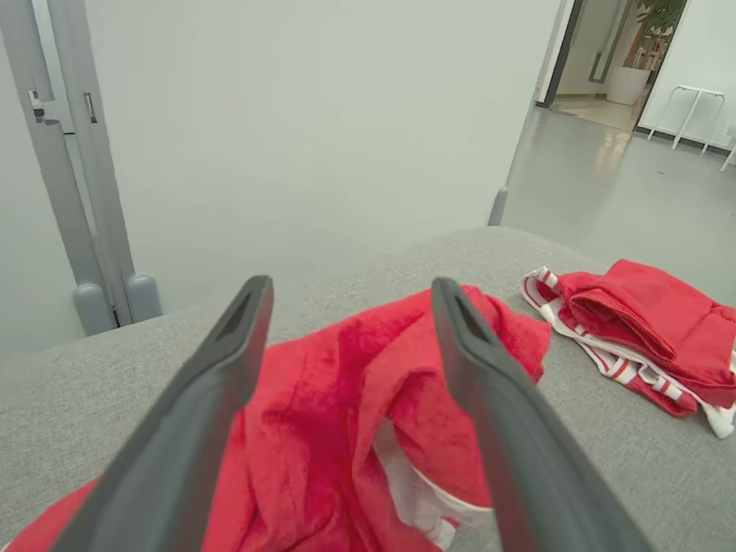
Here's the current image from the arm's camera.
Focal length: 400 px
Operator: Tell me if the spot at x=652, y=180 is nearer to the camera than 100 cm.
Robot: No
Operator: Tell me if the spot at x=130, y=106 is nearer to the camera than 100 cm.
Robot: Yes
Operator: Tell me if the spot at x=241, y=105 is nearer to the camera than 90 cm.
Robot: Yes
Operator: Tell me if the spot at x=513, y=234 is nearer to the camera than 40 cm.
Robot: No
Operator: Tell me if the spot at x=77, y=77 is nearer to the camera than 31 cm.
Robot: No
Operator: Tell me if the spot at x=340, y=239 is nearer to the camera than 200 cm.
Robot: Yes
